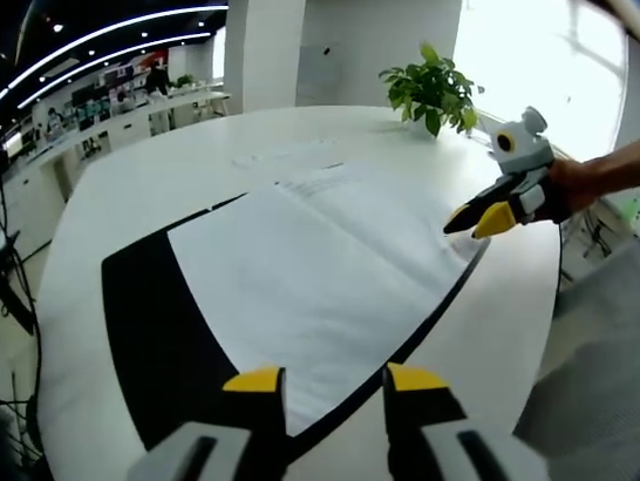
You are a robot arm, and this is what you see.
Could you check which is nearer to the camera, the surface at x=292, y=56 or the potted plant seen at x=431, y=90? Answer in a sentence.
In this photo, of the surface at x=292, y=56 and the potted plant seen at x=431, y=90, the one closer to the camera is the potted plant seen at x=431, y=90.
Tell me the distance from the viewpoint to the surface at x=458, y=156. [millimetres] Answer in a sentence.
The depth of the surface at x=458, y=156 is 686 millimetres.
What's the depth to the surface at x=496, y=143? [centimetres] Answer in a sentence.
The depth of the surface at x=496, y=143 is 23.2 centimetres.
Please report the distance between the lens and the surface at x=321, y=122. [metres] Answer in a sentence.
From the viewpoint of this photo, the surface at x=321, y=122 is 0.824 metres away.
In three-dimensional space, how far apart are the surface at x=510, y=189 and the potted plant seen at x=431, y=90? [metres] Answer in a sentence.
The Euclidean distance from the surface at x=510, y=189 to the potted plant seen at x=431, y=90 measures 0.689 metres.
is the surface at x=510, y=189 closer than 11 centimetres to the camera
No
